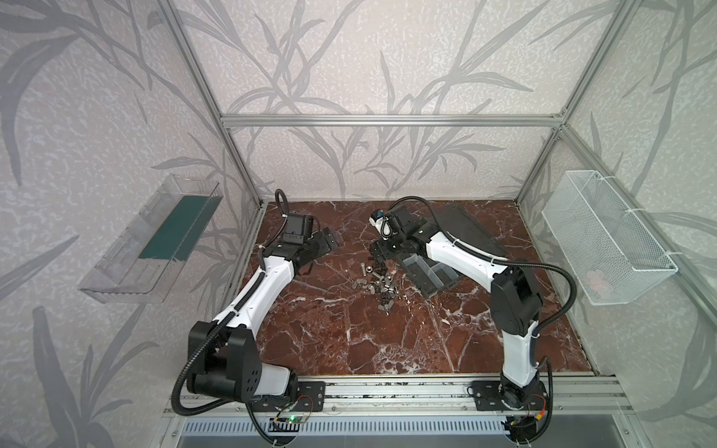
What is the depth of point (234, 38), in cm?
78.9
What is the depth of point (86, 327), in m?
0.545
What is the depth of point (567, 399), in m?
0.766
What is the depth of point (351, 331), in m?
0.871
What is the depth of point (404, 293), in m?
0.952
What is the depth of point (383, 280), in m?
0.969
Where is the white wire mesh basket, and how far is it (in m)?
(623, 267), 0.615 m
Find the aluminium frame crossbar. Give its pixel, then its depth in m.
(242, 119), 0.962 m
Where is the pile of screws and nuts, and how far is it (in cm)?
(377, 281), 96.9 cm
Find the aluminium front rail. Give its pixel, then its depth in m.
(340, 397), 0.766 m
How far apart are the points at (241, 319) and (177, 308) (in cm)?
50.3
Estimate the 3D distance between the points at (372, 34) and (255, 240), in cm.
84.2
